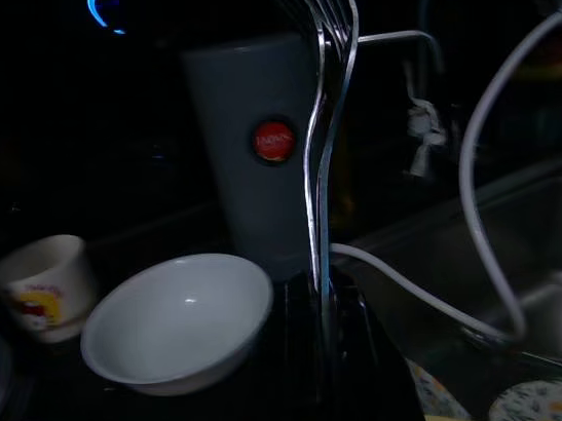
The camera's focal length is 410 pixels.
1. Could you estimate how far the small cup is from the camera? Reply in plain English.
The estimated depth of the small cup from the camera is 14.2 inches.
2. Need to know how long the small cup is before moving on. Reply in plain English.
Based on the photo, the length of the small cup is estimated at 4.0 inches.
